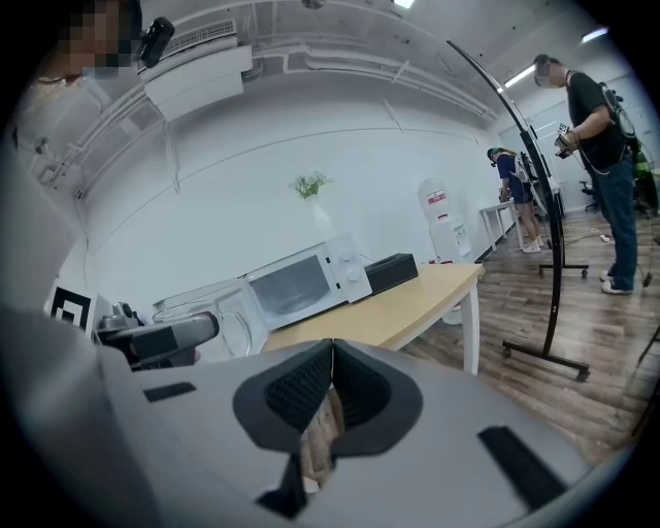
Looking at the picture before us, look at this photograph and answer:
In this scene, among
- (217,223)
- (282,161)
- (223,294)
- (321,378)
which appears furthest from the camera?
(282,161)

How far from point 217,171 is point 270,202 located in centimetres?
64.0

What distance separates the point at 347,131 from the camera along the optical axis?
1435 millimetres

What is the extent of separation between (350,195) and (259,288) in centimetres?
122.8

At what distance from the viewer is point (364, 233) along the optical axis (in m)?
1.455

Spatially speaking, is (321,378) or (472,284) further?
(472,284)

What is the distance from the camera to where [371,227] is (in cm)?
147.5

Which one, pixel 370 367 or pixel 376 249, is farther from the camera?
pixel 376 249

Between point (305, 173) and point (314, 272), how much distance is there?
0.409m

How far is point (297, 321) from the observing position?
0.606 m

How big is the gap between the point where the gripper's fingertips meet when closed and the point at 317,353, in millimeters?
21

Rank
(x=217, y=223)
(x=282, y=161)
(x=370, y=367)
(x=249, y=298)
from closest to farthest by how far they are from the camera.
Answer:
(x=370, y=367) < (x=249, y=298) < (x=217, y=223) < (x=282, y=161)

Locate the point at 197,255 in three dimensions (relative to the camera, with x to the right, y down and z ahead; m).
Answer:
(-1.159, -0.070, 1.082)

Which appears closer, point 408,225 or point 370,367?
point 370,367

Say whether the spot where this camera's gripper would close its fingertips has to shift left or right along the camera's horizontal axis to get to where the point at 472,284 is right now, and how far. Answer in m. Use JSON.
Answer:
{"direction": "right", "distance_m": 0.479}

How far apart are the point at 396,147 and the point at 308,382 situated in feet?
7.447

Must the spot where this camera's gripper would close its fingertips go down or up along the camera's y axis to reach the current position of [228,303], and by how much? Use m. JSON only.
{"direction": "down", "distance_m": 0.067}

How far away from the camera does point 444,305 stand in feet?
1.214

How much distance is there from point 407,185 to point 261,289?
1846mm

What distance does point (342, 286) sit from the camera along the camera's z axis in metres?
0.556

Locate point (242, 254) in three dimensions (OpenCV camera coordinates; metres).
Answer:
(-0.748, -0.076, 1.184)

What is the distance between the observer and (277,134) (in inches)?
49.62

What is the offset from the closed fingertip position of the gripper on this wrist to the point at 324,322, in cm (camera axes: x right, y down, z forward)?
(-2.3, 15.1, 41.1)

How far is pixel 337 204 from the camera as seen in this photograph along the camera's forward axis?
139.5 centimetres

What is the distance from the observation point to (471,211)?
1919 mm

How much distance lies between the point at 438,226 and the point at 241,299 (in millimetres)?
1873

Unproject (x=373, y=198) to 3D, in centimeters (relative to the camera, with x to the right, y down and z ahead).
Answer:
(41.4, -66.0, 148.7)
